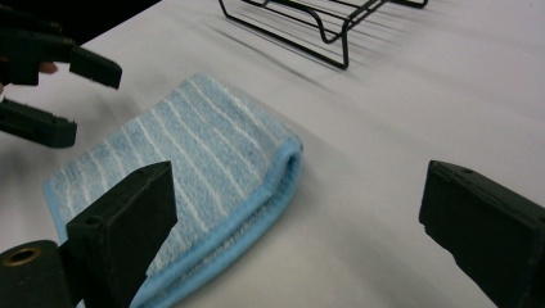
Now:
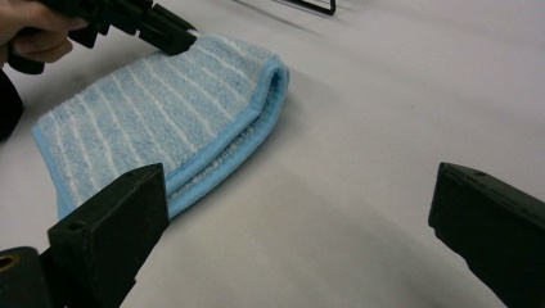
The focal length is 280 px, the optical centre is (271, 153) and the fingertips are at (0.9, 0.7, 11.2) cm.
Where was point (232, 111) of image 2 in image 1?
[244, 186]
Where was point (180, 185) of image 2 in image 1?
[190, 267]
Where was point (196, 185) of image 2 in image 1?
[206, 266]
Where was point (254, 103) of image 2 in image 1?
[268, 183]
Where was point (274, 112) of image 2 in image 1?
[288, 191]
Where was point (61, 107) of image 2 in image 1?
[72, 162]
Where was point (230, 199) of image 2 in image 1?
[241, 281]
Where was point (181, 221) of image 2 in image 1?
[190, 301]
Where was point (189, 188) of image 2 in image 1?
[199, 269]
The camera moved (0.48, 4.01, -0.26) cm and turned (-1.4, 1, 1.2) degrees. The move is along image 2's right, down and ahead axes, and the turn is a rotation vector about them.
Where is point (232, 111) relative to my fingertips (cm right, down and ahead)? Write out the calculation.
In image 1: (244, 186)
Lens distortion: small
Without the rotation = (244, 186) rotated by (1.4, -1, -1.2) degrees = (240, 180)
Shift in y = 180 - 111 = 69 px
Pixels from centre = 180 - 153 = 27 px
Depth = (focal length * move down - pixels from centre * move ahead) / shift = (280 * 4.01 - 27 * (-0.26)) / 69 = (1122.8 - (-7.02)) / 69 = 1129.82 / 69 = 16.4 cm
Right of the camera = (x - centre x) * depth / focal length = (232 - 271) * 16.4 / 280 = -2.3 cm
Down from the camera = (y - centre y) * depth / focal length = (111 - 153) * 16.4 / 280 = -2.5 cm
From the fingertips = (right, down, depth) - fingertips = (-2.3, -2.5, 16.4) - (0.9, 0.7, 11.2) = (-3.2, -3.2, 5.2) cm
Between the fingers? no
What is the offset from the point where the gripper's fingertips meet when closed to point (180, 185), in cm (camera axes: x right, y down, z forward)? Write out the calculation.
In image 1: (190, 267)
Lens distortion: small
Without the rotation = (190, 267) rotated by (1.4, -1, -1.2) degrees = (188, 261)
Shift in y = 261 - 185 = 76 px
Pixels from centre = 261 - 153 = 108 px
Depth = (focal length * move down - pixels from centre * move ahead) / shift = (280 * 4.01 - 108 * (-0.26)) / 76 = (1122.8 - (-28.08)) / 76 = 1150.88 / 76 = 15.1 cm
Right of the camera = (x - centre x) * depth / focal length = (180 - 271) * 15.1 / 280 = -4.9 cm
Down from the camera = (y - centre y) * depth / focal length = (185 - 153) * 15.1 / 280 = 1.7 cm
From the fingertips = (right, down, depth) - fingertips = (-4.9, 1.7, 15.1) - (0.9, 0.7, 11.2) = (-5.8, 1.0, 3.9) cm
Between the fingers? no
